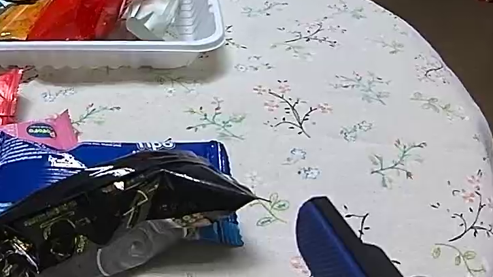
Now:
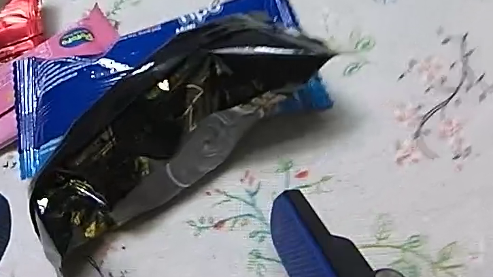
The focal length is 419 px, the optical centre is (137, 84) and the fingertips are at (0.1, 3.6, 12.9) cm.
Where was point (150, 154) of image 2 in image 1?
[88, 236]
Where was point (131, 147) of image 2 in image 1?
[73, 227]
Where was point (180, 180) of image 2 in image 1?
[104, 267]
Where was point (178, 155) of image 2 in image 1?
[110, 245]
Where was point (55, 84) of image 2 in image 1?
[17, 159]
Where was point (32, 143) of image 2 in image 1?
out of view
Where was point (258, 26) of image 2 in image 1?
[203, 164]
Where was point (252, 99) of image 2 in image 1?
[184, 215]
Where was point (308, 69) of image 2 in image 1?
[234, 204]
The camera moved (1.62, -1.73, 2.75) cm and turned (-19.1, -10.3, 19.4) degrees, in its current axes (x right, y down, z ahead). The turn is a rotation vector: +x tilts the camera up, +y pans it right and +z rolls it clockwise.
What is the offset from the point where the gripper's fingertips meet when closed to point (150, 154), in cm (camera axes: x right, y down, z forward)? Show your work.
Match in image 1: (88, 236)
Lens distortion: too large to triangulate
Estimated depth ≈ 13.2 cm
Right of the camera = (x - centre x) * depth / focal length = (150 - 137) * 13.2 / 419 = 0.4 cm
Down from the camera = (y - centre y) * depth / focal length = (154 - 84) * 13.2 / 419 = 2.2 cm
From the fingertips = (right, down, depth) - fingertips = (0.4, 2.2, 13.2) - (0.1, 3.6, 12.9) = (0.3, -1.4, 0.3) cm
Would closing now pinch that exact spot? maybe
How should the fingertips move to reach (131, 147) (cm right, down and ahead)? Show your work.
Match in image 1: (73, 227)
Lens distortion: too large to triangulate
Estimated depth ≈ 13.2 cm
Right of the camera = (x - centre x) * depth / focal length = (131 - 137) * 13.2 / 419 = -0.2 cm
Down from the camera = (y - centre y) * depth / focal length = (147 - 84) * 13.2 / 419 = 2.0 cm
From the fingertips = (right, down, depth) - fingertips = (-0.2, 2.0, 13.2) - (0.1, 3.6, 12.9) = (-0.3, -1.6, 0.3) cm
Would closing now pinch that exact spot? maybe
